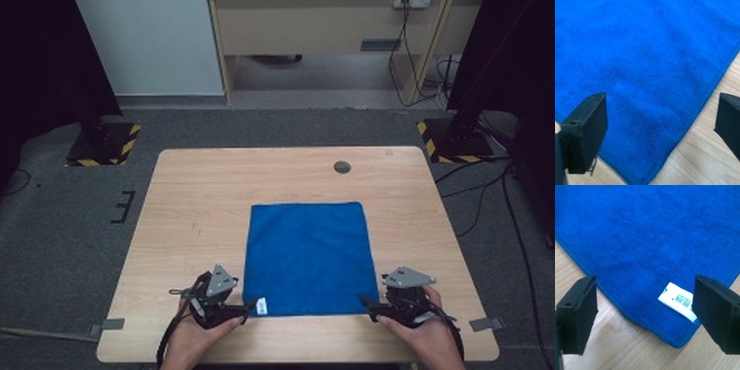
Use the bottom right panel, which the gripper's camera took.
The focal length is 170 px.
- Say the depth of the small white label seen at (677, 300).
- about 14.3 cm
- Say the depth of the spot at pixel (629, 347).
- about 12.4 cm
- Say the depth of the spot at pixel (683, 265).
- about 16.4 cm
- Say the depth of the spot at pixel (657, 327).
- about 13.1 cm
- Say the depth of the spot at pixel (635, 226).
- about 18.3 cm
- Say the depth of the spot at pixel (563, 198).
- about 19.3 cm
